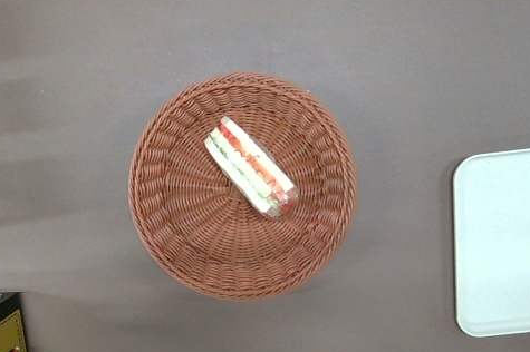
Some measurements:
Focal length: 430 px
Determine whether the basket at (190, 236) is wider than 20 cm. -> yes
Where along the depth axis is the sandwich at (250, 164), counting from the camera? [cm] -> Approximately 50.9 cm.
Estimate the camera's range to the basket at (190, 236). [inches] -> Its depth is about 24.2 in.
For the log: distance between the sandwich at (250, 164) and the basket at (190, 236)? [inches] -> The distance is about 6.2 in.
